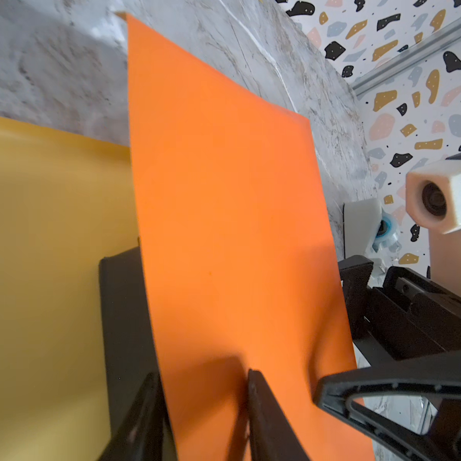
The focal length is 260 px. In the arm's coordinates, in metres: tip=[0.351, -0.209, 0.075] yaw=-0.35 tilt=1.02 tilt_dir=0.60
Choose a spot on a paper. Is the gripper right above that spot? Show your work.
Paper: at (247, 308)
Where the gripper would land: (208, 386)
Error right in the image: about 0.007 m
Error up in the image: about 0.026 m
Image right, in the arm's axes = (cos(yaw), sin(yaw)) = (cos(-0.35), sin(-0.35)) = (0.939, -0.343)
Image up, in the arm's axes = (-sin(yaw), cos(yaw)) = (0.343, 0.939)
Move = error right * image right + error up * image up = 0.007 * (0.939, -0.343) + 0.026 * (0.343, 0.939) = (0.015, 0.022) m
New position = tip + move = (0.351, -0.209) + (0.015, 0.022) = (0.366, -0.187) m
Length of the move = sqrt(0.015^2 + 0.022^2) = 0.027 m
Lined up (within 0.02 m)? 0.027 >= 0.02, so no
